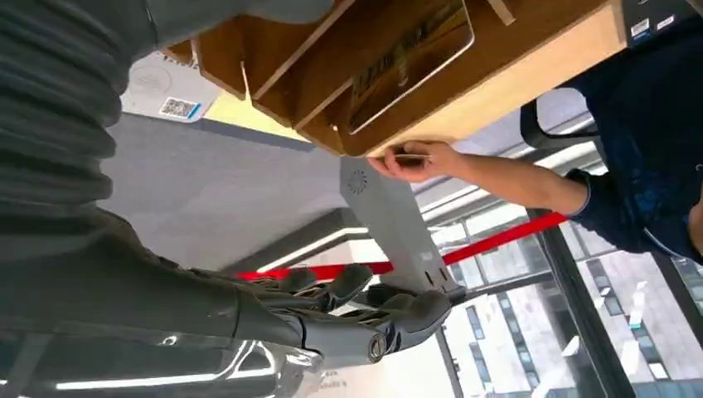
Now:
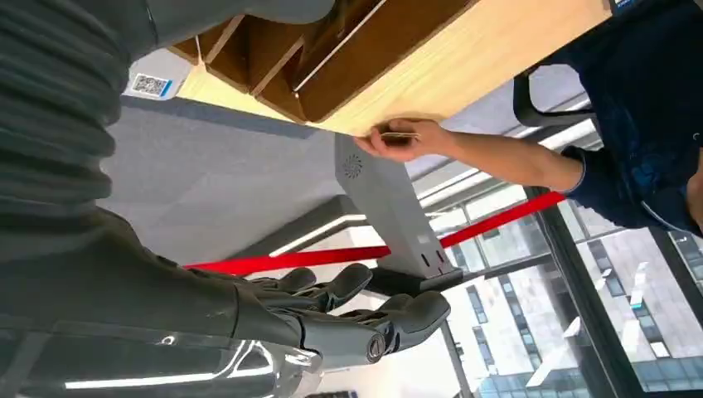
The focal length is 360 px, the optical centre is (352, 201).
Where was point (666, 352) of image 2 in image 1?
[665, 374]
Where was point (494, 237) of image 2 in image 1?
[492, 253]
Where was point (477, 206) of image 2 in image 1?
[476, 221]
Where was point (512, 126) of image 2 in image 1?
[513, 144]
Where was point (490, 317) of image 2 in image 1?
[487, 333]
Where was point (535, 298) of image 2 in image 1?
[532, 315]
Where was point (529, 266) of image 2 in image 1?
[528, 284]
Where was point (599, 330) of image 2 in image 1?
[599, 350]
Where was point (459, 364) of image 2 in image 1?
[456, 381]
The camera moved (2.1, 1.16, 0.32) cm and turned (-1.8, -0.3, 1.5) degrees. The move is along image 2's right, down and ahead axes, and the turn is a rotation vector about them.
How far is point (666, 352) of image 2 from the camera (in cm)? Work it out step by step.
Match in image 1: (665, 374)
Lens distortion: small
With the camera's turn undone = (665, 374) rotated by (1.8, 0.3, -1.5) degrees = (668, 353)
Disparity in x = 668 − 666 = 2 px, too small to triangulate
Depth ≈ 267.1 cm
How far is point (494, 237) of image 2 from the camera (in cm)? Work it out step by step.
Match in image 1: (492, 253)
Lens distortion: small
With the camera's turn undone = (492, 253) rotated by (1.8, 0.3, -1.5) degrees = (495, 238)
Disparity in x = 495 − 494 = 1 px, too small to triangulate
Depth ≈ 352.8 cm
